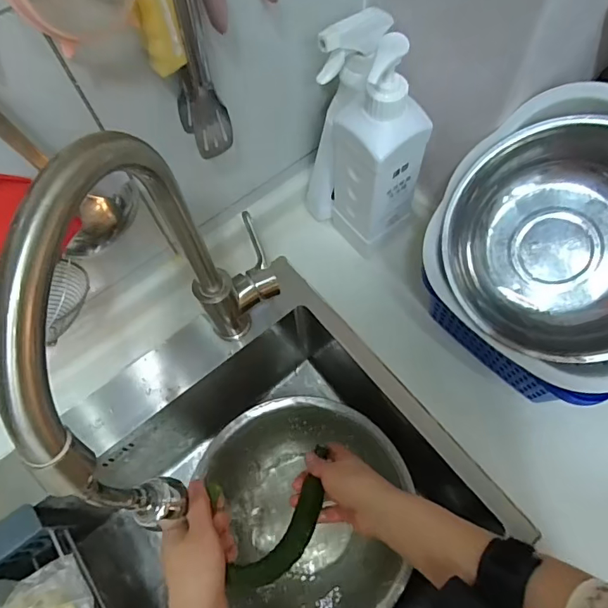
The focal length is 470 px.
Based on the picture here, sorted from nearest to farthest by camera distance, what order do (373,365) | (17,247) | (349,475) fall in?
(17,247) → (349,475) → (373,365)

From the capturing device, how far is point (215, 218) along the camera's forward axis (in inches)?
22.98

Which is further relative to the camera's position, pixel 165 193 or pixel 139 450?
pixel 139 450

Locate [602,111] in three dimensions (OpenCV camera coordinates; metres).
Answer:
(0.266, -0.172, 0.417)

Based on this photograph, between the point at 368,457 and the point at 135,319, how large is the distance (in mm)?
360

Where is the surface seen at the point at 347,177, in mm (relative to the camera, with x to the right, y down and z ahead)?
(50, -147, 543)

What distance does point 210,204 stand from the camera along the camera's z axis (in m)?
0.56

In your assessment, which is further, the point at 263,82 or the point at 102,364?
the point at 102,364

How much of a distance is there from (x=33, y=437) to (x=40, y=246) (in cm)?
9.6

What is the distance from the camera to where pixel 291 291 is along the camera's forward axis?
62.0 cm

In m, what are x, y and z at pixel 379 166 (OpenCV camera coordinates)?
(0.075, -0.138, 0.471)

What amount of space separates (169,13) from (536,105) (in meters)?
0.33

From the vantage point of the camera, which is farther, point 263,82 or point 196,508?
point 263,82

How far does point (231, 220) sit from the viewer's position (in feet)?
1.99

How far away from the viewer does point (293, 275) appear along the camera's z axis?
0.63 metres

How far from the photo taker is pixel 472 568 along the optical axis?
14.52 inches

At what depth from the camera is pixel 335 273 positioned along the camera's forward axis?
69.6cm

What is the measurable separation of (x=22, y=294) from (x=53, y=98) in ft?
0.73

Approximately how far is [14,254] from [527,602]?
15.86 inches

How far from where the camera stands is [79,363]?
0.60 metres

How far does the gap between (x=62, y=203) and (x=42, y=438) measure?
0.12 metres

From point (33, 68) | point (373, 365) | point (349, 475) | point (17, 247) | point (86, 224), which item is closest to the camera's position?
point (17, 247)

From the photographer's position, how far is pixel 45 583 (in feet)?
1.60
